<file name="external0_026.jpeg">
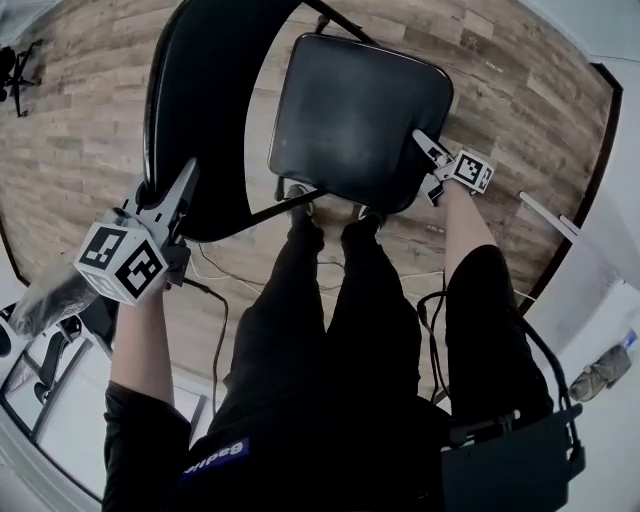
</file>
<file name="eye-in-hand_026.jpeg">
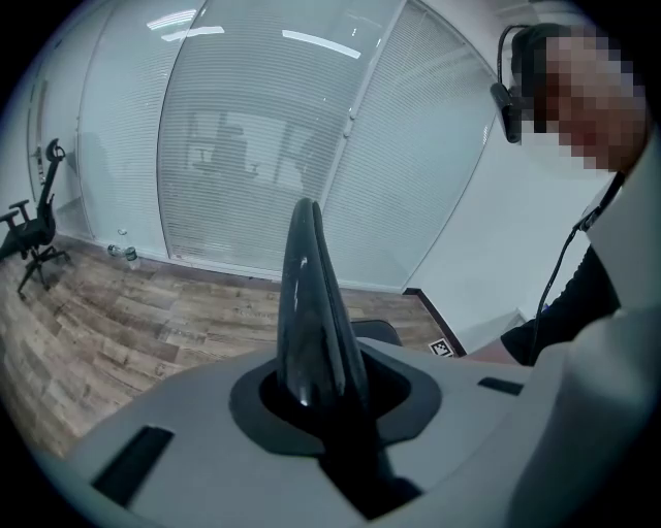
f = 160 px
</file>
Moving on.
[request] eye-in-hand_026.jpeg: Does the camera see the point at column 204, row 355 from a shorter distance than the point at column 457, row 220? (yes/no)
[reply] Yes
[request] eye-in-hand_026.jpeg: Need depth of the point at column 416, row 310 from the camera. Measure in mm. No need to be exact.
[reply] 1503 mm or so.
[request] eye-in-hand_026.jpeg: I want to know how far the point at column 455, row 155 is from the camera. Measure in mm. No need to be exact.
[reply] Close to 840 mm.
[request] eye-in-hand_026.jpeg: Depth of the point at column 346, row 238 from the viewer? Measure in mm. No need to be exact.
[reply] About 1142 mm from the camera.
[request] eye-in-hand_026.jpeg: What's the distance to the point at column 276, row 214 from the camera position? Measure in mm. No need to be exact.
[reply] Roughly 950 mm.
